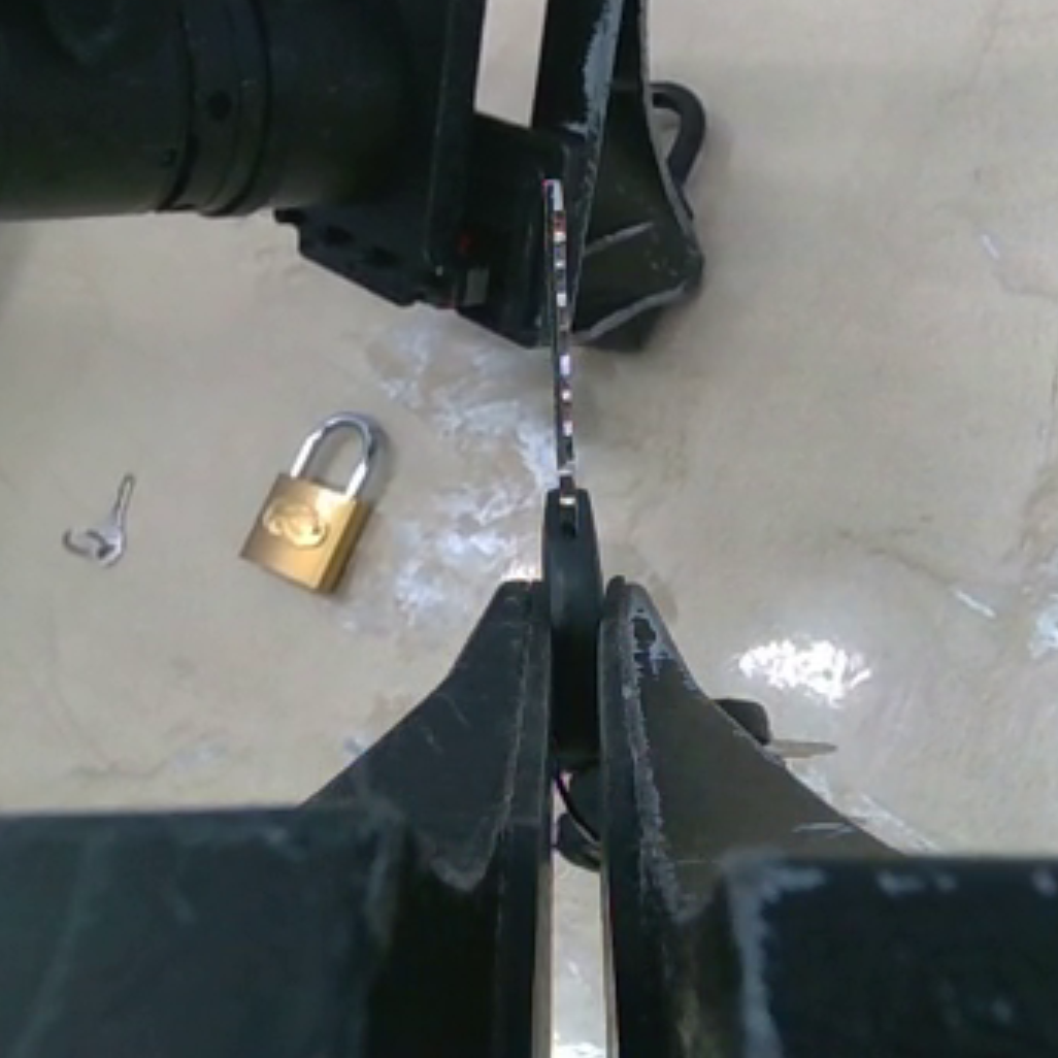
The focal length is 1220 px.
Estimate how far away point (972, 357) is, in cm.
31.9
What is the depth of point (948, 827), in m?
0.28
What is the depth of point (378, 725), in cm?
35.9
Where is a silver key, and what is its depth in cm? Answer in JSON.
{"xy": [103, 546], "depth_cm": 43.9}
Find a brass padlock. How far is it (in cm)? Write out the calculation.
Pixel: (301, 539)
Endpoints: (285, 576), (364, 418)
Apparent size = sqrt((364 - 285)**2 + (576 - 418)**2) = 177 px
Physical size ~ 5.8 cm
Distance from the camera = focal length * physical size / apparent size = 1220 * 5.8 / 177 = 40.0 cm
